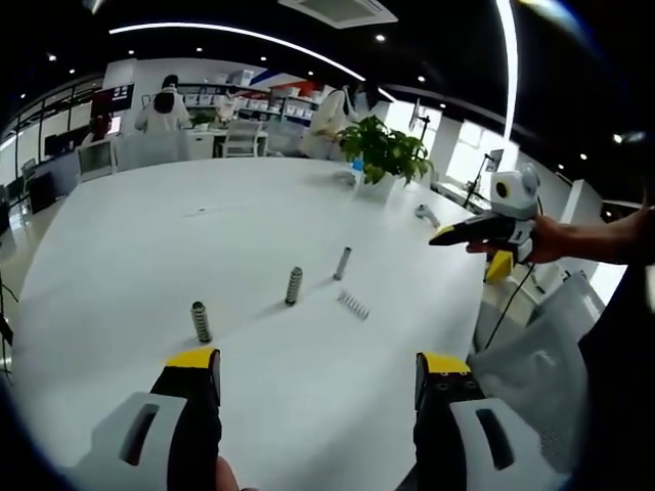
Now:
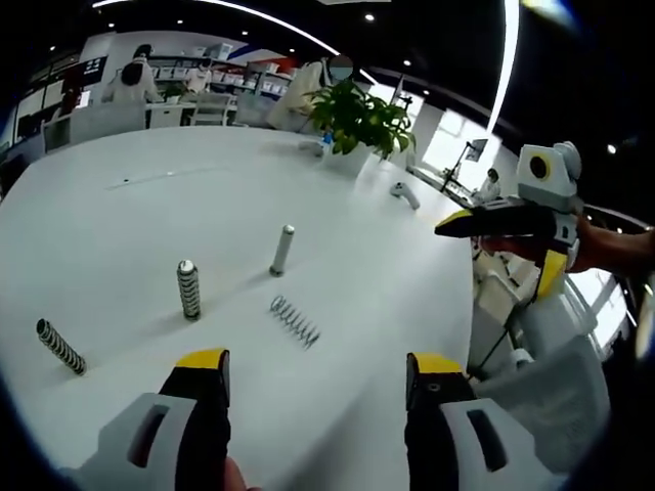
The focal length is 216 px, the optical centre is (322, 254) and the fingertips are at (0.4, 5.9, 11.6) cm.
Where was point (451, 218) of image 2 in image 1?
[441, 233]
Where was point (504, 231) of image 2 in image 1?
[480, 238]
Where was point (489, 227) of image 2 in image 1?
[468, 237]
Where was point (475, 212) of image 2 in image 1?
[457, 227]
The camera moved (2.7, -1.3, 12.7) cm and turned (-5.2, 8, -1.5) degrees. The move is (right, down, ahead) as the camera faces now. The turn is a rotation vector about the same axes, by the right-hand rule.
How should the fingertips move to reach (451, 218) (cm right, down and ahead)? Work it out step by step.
Same point in image 1: (441, 233)
Lens distortion: too large to triangulate
Depth ≈ 19.7 cm
Right of the camera ≈ 13.7 cm
Down from the camera ≈ -3.9 cm
Offset = (right, down, depth) - fingertips = (13.7, -3.9, 19.7) - (0.4, 5.9, 11.6) = (13.3, -9.8, 8.1) cm
If I closed now, would that point be between the fingertips? no
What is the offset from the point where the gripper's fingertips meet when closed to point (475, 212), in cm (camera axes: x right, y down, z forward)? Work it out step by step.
Same point in image 1: (457, 227)
Lens distortion: too large to triangulate
Depth ≈ 18.8 cm
Right of the camera ≈ 16.5 cm
Down from the camera ≈ -4.6 cm
Offset = (right, down, depth) - fingertips = (16.5, -4.6, 18.8) - (0.4, 5.9, 11.6) = (16.1, -10.5, 7.2) cm
If I closed now, would that point be between the fingertips? no
